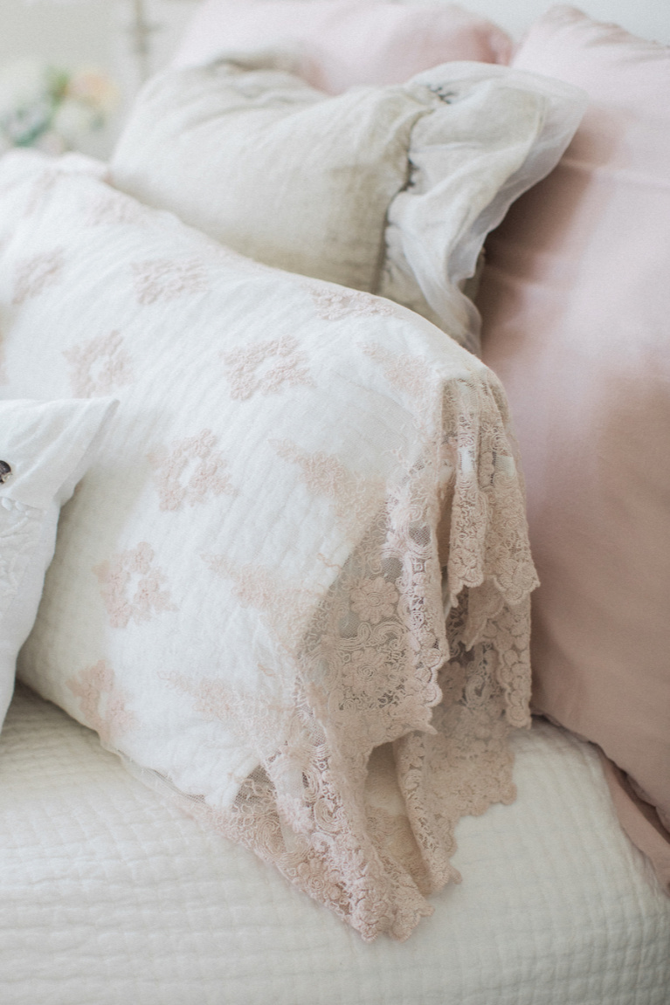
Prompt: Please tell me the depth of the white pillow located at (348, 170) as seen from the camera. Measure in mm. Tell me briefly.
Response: It's roughly 1110 mm from the lens.

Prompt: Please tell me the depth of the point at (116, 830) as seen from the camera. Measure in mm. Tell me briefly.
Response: It's roughly 898 mm from the lens.

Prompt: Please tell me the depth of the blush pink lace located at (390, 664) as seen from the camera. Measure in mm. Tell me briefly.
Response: It's roughly 888 mm from the lens.

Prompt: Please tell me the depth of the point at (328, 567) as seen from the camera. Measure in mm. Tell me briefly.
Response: It's roughly 849 mm from the lens.

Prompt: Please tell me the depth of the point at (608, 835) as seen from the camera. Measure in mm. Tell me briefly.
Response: It's roughly 950 mm from the lens.

